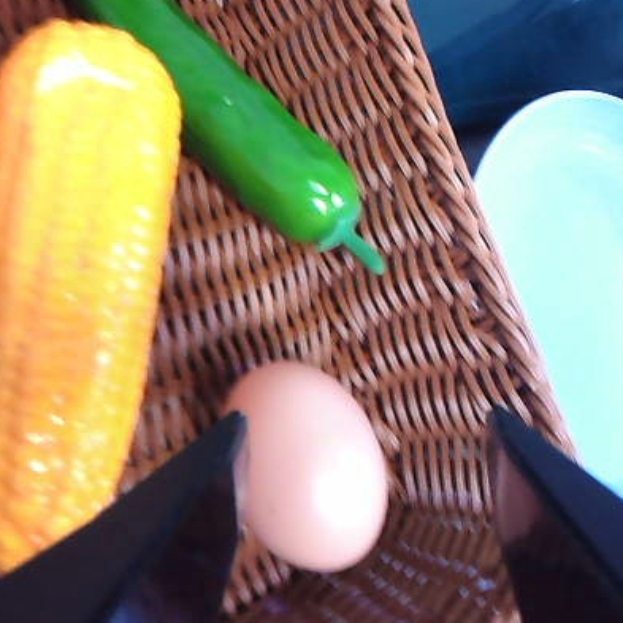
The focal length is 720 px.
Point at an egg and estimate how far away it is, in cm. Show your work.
Location: (313, 476)
Edge pixels: (295, 364), (325, 571)
Span in pixels = √((325 − 295)² + (571 − 364)²) = 209 px
Actual span ≈ 5.7 cm
Distance = focal length × actual span ÷ span in pixels = 720 × 5.7 ÷ 209 = 19.6 cm
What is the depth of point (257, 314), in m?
0.240
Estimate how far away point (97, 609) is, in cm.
7.0
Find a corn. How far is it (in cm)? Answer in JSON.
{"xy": [76, 159], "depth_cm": 17.6}
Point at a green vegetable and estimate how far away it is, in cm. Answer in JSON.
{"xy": [284, 171], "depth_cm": 22.3}
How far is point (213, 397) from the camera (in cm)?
22.6
